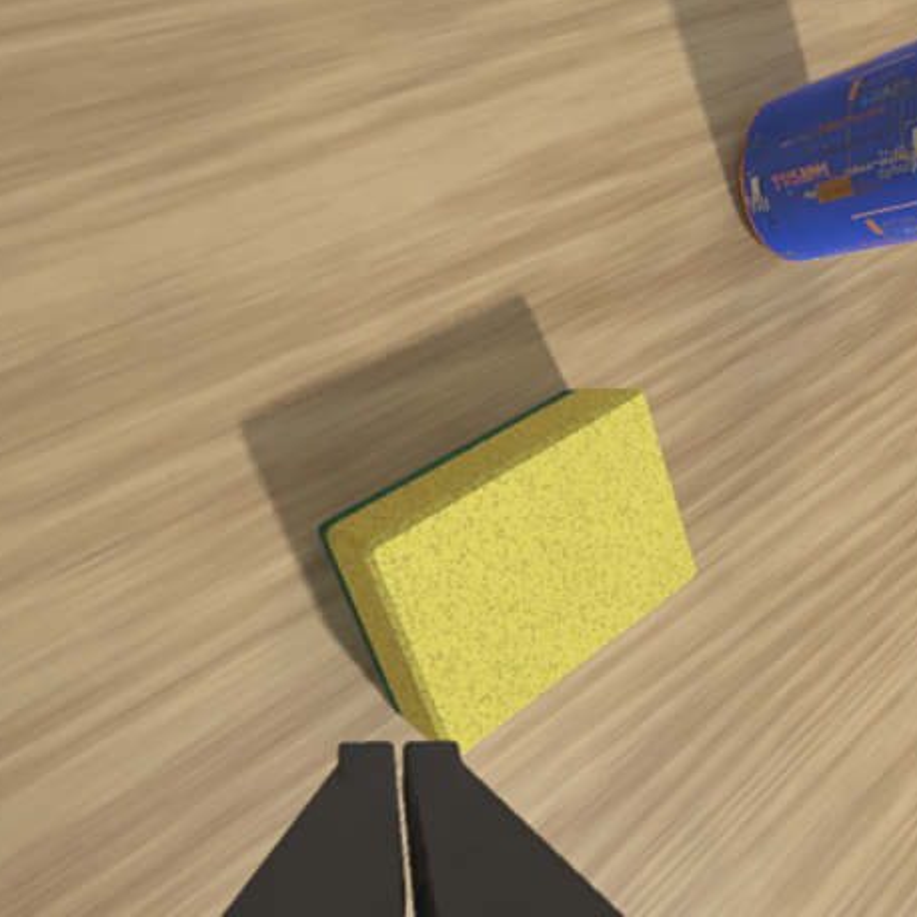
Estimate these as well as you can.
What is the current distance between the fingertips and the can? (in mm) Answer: 252
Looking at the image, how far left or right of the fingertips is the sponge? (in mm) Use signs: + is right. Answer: +39
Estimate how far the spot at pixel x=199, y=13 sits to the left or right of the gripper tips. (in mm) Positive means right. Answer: -44
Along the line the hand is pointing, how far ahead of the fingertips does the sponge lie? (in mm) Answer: 102
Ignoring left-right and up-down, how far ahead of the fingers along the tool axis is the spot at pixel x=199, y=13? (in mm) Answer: 142
